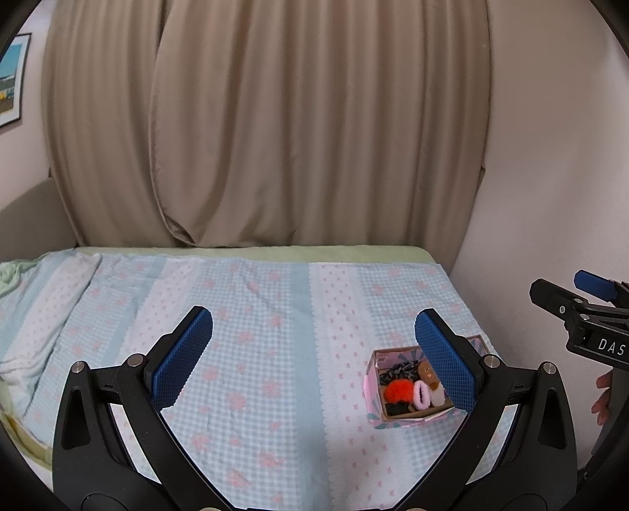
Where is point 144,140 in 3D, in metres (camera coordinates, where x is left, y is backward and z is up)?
(0.690, -0.737, 0.406)

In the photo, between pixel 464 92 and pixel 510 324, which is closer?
pixel 510 324

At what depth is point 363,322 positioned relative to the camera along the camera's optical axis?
0.69m

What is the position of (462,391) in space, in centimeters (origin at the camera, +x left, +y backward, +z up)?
(-5.3, -6.2, -5.4)

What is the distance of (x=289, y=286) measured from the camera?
0.81 m

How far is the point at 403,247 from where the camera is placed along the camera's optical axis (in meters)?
1.05

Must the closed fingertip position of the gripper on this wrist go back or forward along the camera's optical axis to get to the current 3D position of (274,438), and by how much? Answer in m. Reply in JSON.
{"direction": "forward", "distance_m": 0.259}

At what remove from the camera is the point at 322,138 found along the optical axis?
0.83m

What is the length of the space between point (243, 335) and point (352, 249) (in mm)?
574

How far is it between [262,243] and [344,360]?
2.058 feet

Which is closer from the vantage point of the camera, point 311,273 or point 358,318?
point 358,318

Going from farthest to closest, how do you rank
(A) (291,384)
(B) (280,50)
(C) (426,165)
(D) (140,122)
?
(C) (426,165) > (D) (140,122) > (B) (280,50) > (A) (291,384)

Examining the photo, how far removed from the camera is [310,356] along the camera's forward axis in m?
0.59

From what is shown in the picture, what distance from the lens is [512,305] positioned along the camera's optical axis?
2.116ft

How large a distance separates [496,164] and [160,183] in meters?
1.31

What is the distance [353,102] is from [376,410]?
3.110ft

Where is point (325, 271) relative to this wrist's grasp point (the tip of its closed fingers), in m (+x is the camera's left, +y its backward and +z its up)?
(-0.038, -0.748, -0.073)

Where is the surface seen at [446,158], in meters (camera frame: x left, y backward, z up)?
(-0.540, -0.853, 0.340)

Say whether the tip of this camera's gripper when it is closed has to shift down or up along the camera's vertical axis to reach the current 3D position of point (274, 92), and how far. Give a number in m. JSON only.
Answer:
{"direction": "up", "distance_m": 0.545}

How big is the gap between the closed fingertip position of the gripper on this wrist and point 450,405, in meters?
0.47

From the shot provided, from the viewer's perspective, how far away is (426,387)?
43.3cm

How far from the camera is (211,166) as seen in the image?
789mm

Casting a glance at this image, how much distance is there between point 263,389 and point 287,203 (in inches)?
27.87

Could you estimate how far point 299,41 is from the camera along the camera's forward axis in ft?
2.11

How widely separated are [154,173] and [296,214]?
61.2 centimetres

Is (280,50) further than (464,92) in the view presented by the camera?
No

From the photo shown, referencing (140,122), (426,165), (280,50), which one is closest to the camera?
(280,50)
